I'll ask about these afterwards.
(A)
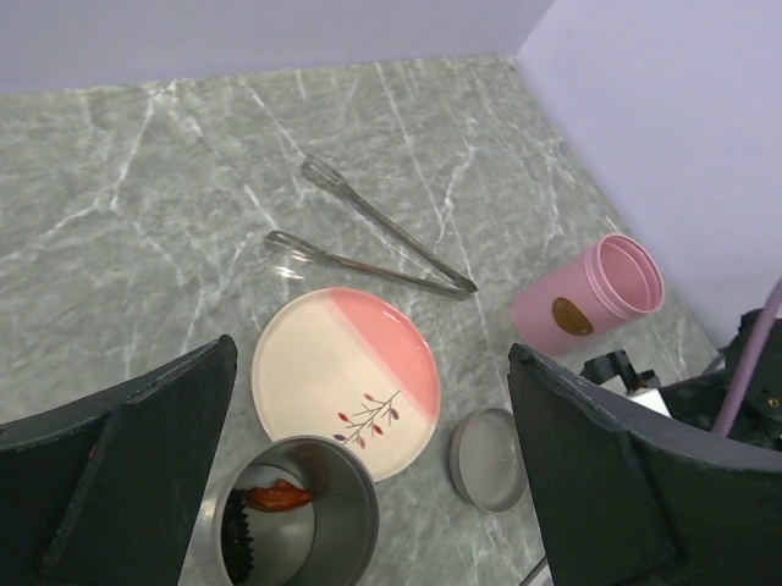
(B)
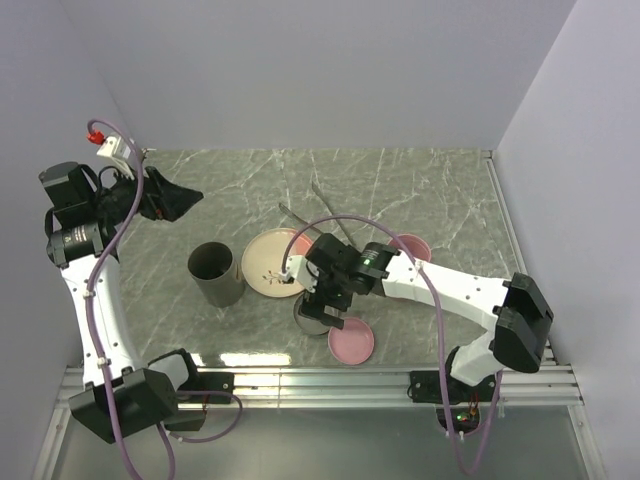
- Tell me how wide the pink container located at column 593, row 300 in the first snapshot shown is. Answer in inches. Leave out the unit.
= 3.7
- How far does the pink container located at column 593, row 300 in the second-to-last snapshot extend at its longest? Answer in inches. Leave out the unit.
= 7.3
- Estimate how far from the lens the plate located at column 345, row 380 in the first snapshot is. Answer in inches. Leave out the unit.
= 19.9
